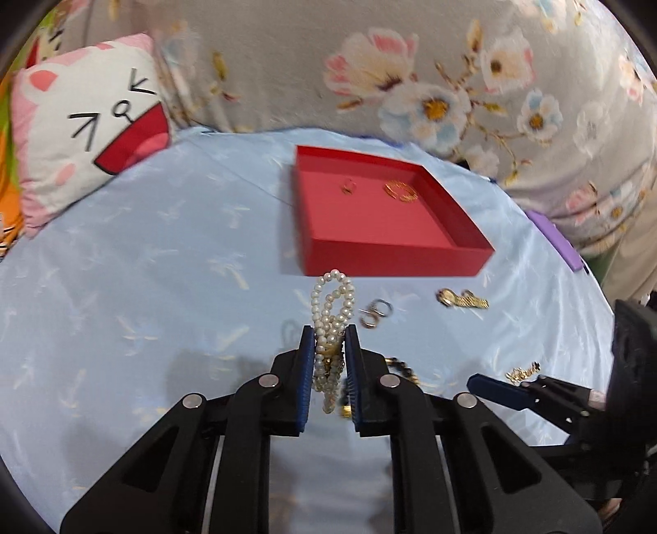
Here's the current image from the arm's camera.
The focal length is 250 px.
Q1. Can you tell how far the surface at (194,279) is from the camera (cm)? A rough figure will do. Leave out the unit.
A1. 22

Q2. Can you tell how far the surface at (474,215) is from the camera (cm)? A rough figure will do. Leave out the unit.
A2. 43

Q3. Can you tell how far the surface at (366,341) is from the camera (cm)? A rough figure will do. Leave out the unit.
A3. 21

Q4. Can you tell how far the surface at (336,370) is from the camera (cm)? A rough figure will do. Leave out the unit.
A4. 12

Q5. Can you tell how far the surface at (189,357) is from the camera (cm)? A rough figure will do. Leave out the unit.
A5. 17

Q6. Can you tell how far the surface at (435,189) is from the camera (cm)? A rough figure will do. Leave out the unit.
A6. 40

